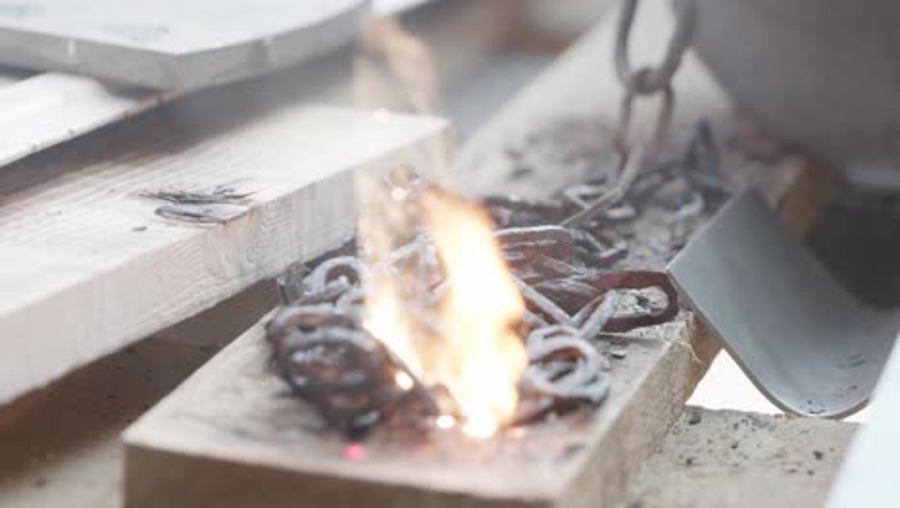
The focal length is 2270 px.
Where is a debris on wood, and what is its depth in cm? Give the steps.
Position in the image: (200, 204)
Endpoints: (141, 195), (249, 208)
Apparent size = √((249 - 141)² + (208 - 195)²) = 109 px
Physical size ≈ 5.2 cm
Distance from the camera = focal length × physical size / apparent size = 2270 × 5.2 / 109 = 108.3 cm
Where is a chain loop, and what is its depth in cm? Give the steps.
Position in the image: (660, 120)
Endpoints: (622, 152), (668, 85)
Apparent size = √((668 - 622)² + (152 - 85)²) = 81 px
Physical size ≈ 4.8 cm
Distance from the camera = focal length × physical size / apparent size = 2270 × 4.8 / 81 = 134.5 cm
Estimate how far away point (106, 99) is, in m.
1.161
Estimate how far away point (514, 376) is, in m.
0.974
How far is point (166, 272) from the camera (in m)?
1.027
